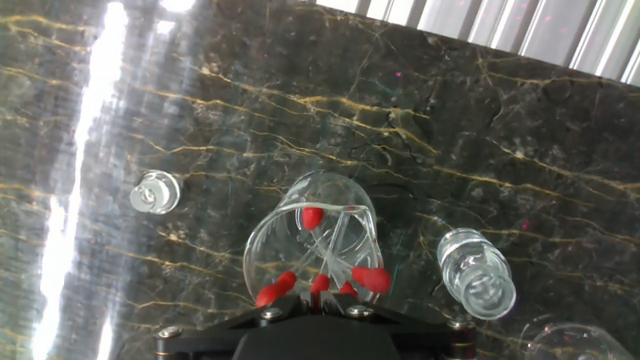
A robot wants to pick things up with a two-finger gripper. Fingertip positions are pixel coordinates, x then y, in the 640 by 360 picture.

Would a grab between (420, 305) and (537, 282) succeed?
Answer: Yes

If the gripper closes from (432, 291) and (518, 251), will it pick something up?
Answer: Yes

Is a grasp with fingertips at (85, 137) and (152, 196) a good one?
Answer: No

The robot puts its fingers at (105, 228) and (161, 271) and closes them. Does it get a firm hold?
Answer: No

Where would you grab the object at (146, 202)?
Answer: [[135, 175], [167, 216]]

